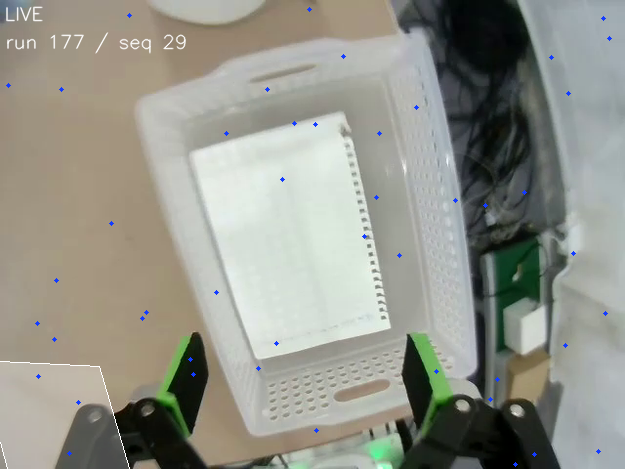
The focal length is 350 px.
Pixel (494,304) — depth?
~117.4 cm.
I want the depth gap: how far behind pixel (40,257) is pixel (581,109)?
~66.9 cm.
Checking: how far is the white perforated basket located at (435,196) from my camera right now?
~28.2 cm.
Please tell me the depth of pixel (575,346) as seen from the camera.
~124.1 cm.
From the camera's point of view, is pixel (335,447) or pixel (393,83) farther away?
Pixel (335,447).
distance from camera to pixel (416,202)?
~32.1 cm.
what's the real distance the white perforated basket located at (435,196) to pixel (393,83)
~10.6 cm.
